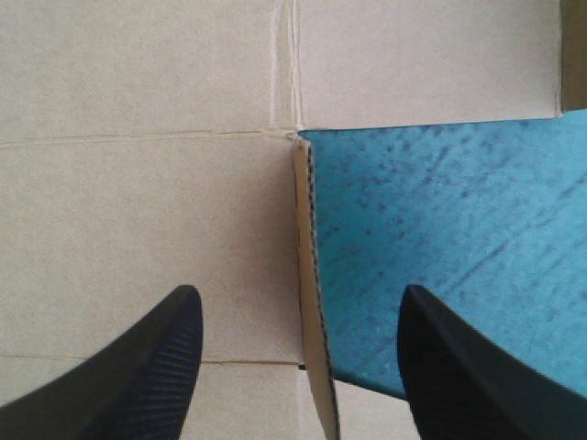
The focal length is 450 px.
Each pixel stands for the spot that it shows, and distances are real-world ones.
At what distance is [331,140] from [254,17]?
2.38 inches

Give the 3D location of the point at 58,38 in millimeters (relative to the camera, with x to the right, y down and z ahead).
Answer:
(-103, -70, 201)

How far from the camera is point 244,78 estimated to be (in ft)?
0.631

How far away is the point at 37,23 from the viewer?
0.202m

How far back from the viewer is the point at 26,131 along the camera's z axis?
20.6 cm

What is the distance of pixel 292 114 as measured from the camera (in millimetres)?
191

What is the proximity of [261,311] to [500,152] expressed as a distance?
11.9cm

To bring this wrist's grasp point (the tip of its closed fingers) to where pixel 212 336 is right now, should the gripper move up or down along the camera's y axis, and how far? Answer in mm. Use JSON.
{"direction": "down", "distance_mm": 29}

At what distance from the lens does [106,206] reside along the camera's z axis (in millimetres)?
204

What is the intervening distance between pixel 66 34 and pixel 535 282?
22.4 centimetres

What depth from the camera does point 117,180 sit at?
0.663 ft

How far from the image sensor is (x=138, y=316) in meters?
0.205

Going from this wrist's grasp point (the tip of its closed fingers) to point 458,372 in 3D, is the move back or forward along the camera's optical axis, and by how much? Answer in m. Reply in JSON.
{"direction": "back", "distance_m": 0.040}

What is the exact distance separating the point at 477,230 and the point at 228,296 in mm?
109

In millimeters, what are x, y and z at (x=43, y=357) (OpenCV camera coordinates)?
(-116, 74, 212)

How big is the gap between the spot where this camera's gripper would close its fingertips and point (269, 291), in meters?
0.076

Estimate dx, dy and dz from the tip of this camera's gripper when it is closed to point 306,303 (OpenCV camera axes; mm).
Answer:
(4, 11, 63)

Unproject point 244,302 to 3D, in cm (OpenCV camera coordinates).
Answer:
(-2.1, 4.5, 19.9)

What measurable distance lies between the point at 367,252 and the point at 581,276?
0.275ft

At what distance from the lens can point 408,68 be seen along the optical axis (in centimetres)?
18.4

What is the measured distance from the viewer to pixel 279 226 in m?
0.195

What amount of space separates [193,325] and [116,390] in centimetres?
4.1
